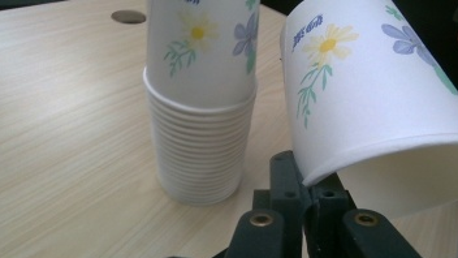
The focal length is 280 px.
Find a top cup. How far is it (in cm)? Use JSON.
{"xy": [202, 30], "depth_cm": 13.6}
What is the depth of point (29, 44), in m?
0.336
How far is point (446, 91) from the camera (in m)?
0.084
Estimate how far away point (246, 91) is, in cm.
17.5
